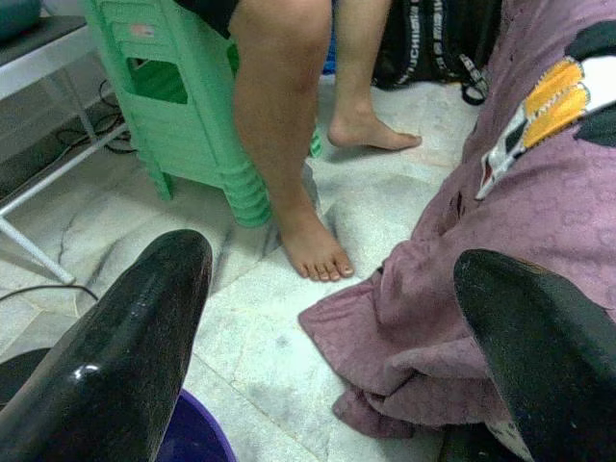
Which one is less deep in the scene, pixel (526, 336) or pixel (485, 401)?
pixel (526, 336)
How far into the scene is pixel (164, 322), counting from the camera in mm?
about 70 mm
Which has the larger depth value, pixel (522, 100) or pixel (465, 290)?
pixel (522, 100)
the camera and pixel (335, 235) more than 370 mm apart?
yep
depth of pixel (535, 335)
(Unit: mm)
about 70 mm
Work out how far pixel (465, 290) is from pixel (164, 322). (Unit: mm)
about 71 mm
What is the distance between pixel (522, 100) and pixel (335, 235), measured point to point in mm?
about 448 mm
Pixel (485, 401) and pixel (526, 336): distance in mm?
about 258 mm
